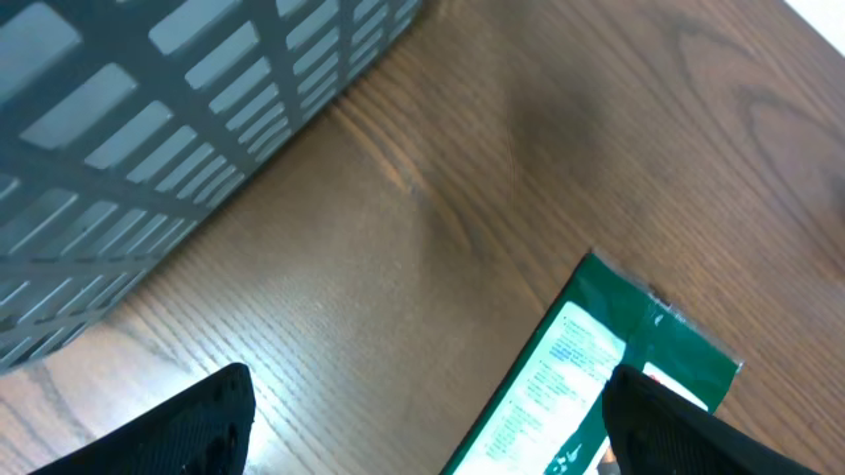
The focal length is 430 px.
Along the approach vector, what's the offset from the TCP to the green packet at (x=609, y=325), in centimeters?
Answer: 17.3 centimeters.
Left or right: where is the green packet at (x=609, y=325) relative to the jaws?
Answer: Right.
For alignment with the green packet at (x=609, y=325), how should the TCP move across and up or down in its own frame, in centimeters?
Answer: Right by 12.9 centimeters / down by 11.6 centimeters.
